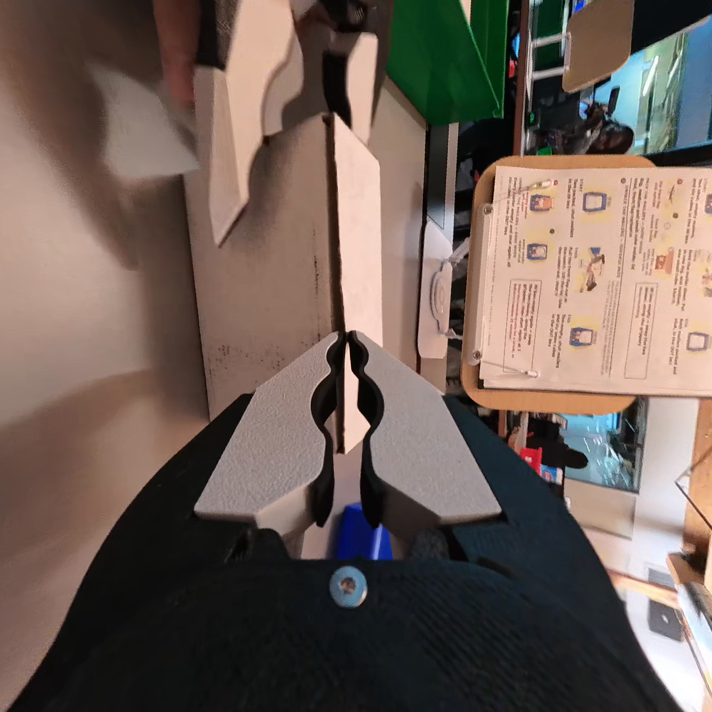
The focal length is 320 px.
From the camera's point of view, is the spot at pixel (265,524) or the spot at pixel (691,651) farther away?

The spot at pixel (691,651).

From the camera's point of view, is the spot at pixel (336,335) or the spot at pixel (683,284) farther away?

The spot at pixel (683,284).

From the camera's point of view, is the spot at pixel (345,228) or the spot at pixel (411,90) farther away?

The spot at pixel (411,90).

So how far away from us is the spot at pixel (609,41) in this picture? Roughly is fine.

142 centimetres.

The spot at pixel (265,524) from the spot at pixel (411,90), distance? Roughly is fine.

53 centimetres.

